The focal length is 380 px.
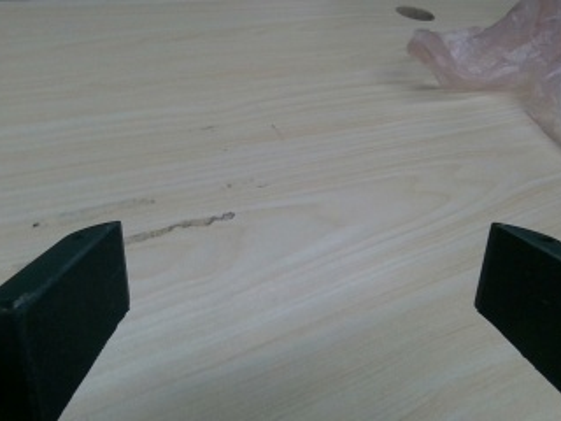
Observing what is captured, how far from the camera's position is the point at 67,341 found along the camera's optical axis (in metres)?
0.068

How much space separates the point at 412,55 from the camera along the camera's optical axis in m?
0.357

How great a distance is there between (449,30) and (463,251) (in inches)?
14.05

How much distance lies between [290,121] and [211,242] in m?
0.126

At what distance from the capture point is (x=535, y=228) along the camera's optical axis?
23.4 cm

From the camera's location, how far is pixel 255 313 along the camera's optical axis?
17.1cm

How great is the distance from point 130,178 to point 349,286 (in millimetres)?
138

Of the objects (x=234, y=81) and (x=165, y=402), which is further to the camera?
(x=234, y=81)

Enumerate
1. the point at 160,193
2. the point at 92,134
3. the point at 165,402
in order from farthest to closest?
the point at 92,134 → the point at 160,193 → the point at 165,402

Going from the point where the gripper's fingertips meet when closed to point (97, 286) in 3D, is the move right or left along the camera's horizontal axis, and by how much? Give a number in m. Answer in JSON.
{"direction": "left", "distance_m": 0.044}

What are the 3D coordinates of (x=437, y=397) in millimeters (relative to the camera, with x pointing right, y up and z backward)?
(64, -76, -157)

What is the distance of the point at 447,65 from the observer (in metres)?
0.351

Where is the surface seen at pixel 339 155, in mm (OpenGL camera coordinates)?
(39, 37, -260)

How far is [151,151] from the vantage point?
0.238 m

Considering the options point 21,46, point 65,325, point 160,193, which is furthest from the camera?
point 21,46

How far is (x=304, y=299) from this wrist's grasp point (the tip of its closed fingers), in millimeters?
74

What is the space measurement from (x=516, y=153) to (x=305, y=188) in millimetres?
174

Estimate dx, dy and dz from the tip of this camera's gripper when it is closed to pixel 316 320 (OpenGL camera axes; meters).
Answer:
(0.010, -0.042, -0.059)

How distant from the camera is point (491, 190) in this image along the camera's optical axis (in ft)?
0.836

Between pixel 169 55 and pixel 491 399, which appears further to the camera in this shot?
pixel 169 55

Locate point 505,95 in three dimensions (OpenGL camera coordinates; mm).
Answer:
(208, 106, -357)

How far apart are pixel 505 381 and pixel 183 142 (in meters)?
0.215

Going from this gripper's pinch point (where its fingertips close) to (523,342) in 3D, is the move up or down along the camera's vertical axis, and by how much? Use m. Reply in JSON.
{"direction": "down", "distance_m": 0.021}

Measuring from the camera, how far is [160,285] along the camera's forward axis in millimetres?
175

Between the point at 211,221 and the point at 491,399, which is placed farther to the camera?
the point at 211,221

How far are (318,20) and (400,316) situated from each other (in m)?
0.365

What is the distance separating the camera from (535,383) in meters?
0.166
